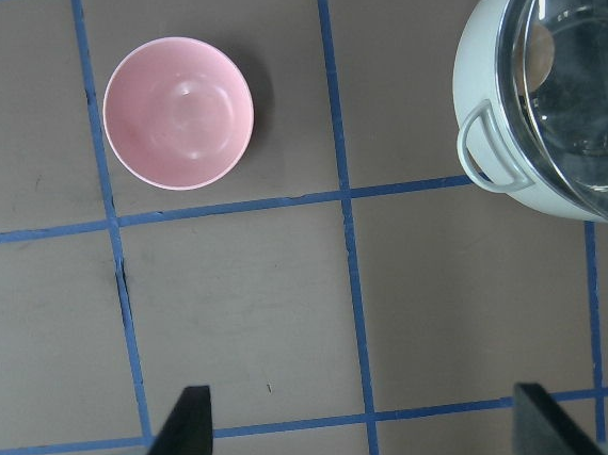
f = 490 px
Operator: What depth does the camera see the spot at (x=495, y=211) at?
Robot: Its depth is about 19.2 inches.
Operator: Depth reading at the spot at (x=449, y=421)?
Robot: Somewhere near 20.4 inches.
Operator: How far away does the spot at (x=470, y=60) sit from the point where this was shot?
Robot: Somewhere near 15.9 inches.
Operator: The spot at (x=90, y=267) is how far from the camera?
Robot: The spot at (x=90, y=267) sits about 20.5 inches away.
